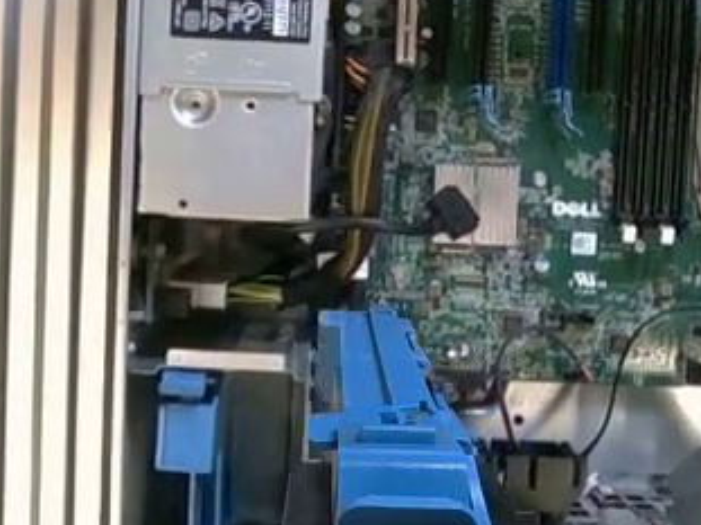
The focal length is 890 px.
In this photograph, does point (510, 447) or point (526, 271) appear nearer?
point (510, 447)

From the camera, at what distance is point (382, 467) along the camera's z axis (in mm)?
120

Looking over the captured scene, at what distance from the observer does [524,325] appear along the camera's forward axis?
1.577 ft

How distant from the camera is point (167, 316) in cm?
36.1

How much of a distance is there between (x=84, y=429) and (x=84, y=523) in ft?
0.18

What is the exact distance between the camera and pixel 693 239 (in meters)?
0.48

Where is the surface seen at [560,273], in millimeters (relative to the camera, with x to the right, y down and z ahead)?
(113, 6, 480)

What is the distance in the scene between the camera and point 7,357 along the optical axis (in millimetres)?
490

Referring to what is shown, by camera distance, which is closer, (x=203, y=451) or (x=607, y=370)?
(x=203, y=451)

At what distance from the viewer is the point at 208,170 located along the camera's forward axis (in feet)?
1.05

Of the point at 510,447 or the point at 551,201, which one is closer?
the point at 510,447

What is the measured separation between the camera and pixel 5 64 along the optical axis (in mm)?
477

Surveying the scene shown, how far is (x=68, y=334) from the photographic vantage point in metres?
0.49

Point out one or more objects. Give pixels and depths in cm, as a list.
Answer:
- blue carrier (406, 487): 11.9 cm

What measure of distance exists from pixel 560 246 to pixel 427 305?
0.08 meters

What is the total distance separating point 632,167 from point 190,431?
0.28 m

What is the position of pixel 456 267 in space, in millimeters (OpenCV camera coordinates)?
(56, 2, 477)
